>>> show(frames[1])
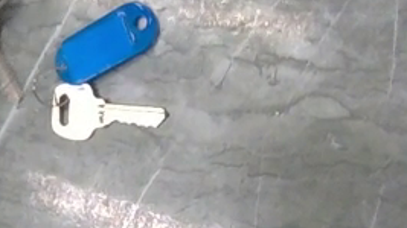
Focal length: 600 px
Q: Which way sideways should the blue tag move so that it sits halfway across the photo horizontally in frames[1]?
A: Right
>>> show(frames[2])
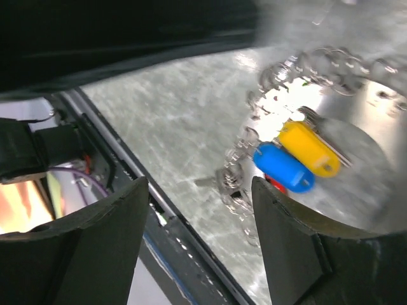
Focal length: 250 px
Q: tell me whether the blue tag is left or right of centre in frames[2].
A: Right
